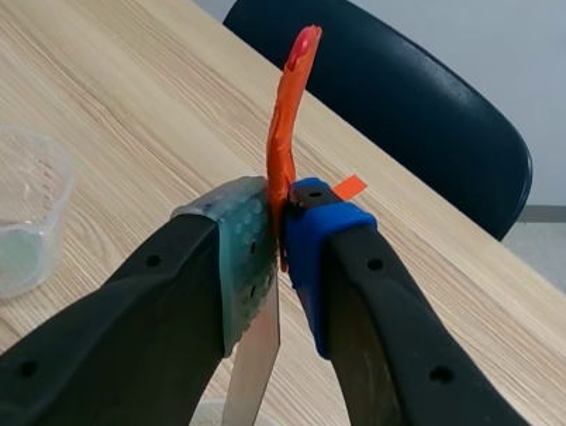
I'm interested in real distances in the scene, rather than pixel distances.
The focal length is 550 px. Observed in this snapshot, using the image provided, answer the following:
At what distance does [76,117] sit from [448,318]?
1.258ft

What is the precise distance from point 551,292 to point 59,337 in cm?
55.2

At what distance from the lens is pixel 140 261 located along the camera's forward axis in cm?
9.1

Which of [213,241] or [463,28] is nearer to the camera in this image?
[213,241]

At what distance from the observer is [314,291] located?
109mm

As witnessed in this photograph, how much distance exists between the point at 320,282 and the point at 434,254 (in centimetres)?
44.2

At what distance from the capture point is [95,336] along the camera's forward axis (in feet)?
0.234

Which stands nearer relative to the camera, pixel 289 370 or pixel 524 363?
pixel 289 370

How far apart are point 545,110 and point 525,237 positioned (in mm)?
534

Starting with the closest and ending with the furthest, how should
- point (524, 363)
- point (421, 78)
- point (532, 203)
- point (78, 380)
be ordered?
1. point (78, 380)
2. point (524, 363)
3. point (421, 78)
4. point (532, 203)

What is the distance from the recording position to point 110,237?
0.447 metres

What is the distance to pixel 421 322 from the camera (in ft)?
0.241

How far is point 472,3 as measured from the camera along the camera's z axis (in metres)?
1.056

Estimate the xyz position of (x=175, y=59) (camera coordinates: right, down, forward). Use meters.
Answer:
(-0.120, -0.171, 0.620)

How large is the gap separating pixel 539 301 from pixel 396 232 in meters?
0.156

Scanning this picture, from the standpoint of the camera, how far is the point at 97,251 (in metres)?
0.435

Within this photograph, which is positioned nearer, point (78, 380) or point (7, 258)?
point (78, 380)

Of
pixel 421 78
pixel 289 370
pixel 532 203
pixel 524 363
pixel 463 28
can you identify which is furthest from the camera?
pixel 532 203

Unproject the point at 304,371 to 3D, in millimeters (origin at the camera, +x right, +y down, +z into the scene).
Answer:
(17, 117, 413)

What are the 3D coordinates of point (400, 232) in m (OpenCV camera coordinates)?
(0.115, 0.019, 0.534)

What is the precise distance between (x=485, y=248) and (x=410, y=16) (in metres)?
0.667

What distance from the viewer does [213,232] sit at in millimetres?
101

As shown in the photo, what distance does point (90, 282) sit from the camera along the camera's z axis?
16.43 inches
